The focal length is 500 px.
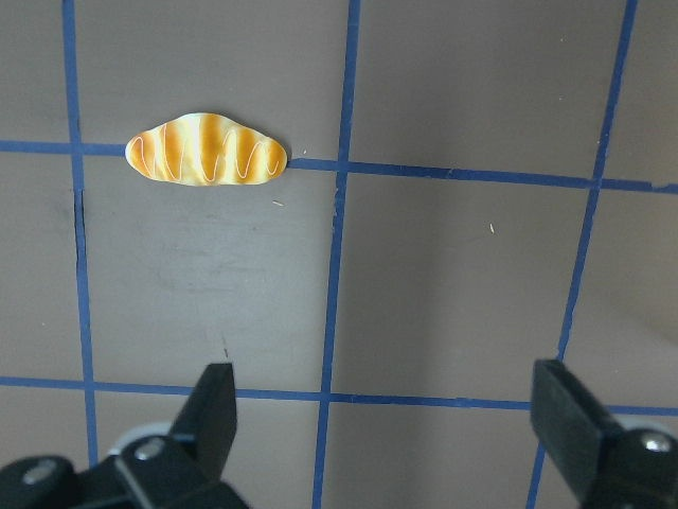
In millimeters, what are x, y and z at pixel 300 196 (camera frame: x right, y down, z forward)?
(-44, -52, 460)

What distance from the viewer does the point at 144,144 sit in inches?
16.48

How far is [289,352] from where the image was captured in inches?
19.71

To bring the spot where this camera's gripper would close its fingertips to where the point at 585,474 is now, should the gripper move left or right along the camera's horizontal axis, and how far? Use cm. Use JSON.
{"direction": "right", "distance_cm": 4.2}

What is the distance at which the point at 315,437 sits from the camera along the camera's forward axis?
0.526 m

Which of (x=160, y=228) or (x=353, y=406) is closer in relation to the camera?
(x=160, y=228)

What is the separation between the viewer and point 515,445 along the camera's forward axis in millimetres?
537

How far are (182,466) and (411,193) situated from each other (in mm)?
392

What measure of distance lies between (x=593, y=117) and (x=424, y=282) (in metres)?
0.216

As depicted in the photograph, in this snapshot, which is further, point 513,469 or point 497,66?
point 513,469

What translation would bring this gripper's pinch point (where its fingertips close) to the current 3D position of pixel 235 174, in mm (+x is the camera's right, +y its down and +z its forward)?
(-107, -106, 265)

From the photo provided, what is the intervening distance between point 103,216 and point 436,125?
318 millimetres

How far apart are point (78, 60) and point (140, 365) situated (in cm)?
28.9

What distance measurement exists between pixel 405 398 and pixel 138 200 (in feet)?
1.076

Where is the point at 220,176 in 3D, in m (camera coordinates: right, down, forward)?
(-0.109, -0.065, 0.424)

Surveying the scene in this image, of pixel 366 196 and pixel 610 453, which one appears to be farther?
pixel 366 196

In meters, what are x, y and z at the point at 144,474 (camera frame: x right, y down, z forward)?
(-0.037, 0.041, 0.091)

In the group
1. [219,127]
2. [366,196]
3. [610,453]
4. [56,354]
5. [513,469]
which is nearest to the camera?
[610,453]

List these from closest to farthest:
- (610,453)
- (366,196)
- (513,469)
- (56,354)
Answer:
(610,453) → (366,196) → (56,354) → (513,469)

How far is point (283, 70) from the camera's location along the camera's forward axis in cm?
43.2

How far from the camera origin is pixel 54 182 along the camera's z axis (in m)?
0.450

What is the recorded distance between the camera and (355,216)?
46.7cm

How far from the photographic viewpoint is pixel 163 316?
487mm

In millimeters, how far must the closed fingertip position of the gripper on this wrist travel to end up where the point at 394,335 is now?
345

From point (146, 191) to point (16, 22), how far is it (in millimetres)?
172

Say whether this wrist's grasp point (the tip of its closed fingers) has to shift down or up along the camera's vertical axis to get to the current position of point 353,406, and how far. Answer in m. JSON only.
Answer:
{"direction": "down", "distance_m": 0.122}

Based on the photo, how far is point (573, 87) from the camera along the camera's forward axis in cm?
44.2
